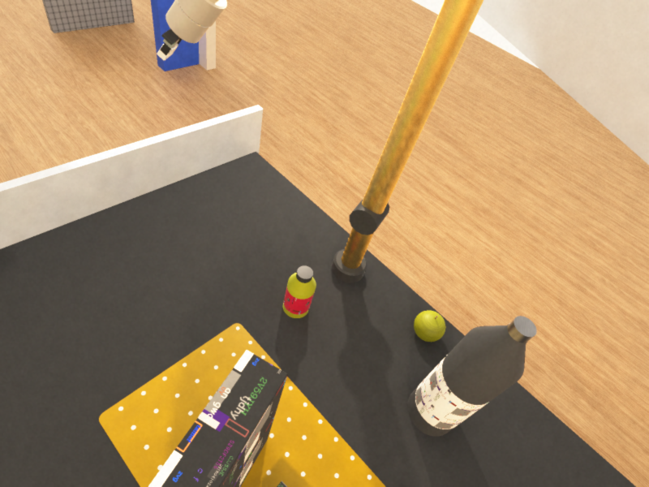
So how far away from us is pixel <294, 275> in this picture in centimetres? No need to be exact.
76
So how far away from us is the bottle near <299, 292> in this picture in centimetres? No need to be exact.
75
So how far away from us is pixel <43, 283> in this picture in centimetres? No need to be exact.
76
So how far away from us is pixel <268, 460> in this picture in centimetres? No need to be exact.
64
So how far away from us is pixel <483, 420> in this picture in centimetres? No need to be exact.
75
